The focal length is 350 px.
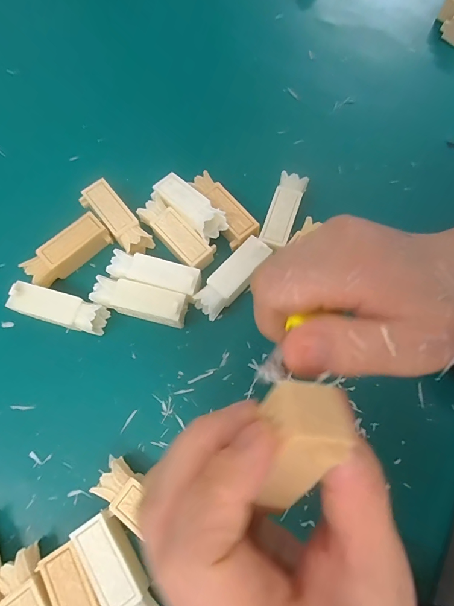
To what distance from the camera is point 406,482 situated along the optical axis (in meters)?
0.214

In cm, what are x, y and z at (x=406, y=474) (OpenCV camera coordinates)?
(10.8, 10.3, 21.6)

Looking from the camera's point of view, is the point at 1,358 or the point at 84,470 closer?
the point at 84,470

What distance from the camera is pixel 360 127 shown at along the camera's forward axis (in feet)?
1.234

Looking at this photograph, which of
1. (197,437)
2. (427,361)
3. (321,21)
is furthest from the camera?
(321,21)

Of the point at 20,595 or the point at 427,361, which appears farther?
the point at 20,595

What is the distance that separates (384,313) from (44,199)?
0.267 m

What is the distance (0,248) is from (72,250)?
67 millimetres

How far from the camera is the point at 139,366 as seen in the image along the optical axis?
23.8 cm

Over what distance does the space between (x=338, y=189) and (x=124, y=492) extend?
0.392 m

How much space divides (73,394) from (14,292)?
77mm

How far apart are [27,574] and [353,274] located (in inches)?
8.77

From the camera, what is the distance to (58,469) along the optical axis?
0.715ft

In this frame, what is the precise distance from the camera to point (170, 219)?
25.2 centimetres

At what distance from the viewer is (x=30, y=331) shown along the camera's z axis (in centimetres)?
24.5

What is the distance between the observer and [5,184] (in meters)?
0.284

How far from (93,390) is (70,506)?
6.7 cm

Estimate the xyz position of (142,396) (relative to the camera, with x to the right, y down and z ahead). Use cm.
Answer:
(-5.5, 6.1, 23.2)

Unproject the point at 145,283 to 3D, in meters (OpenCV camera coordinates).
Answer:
(-0.055, -0.013, 0.236)

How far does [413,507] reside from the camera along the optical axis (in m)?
0.209

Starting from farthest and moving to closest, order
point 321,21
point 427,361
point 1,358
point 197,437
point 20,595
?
point 321,21 → point 1,358 → point 20,595 → point 427,361 → point 197,437

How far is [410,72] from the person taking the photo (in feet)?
1.081

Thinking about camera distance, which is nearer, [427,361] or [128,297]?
[427,361]
